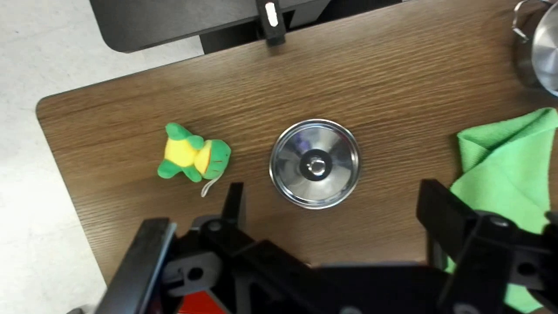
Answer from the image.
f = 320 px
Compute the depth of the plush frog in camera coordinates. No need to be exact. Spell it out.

Thirty centimetres.

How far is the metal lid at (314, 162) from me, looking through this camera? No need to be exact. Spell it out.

Thirty-three centimetres.

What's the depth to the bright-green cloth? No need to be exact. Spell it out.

Thirty-three centimetres.

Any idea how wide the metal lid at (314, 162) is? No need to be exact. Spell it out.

Nine centimetres.

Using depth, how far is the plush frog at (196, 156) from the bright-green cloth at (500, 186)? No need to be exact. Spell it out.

Thirty centimetres.

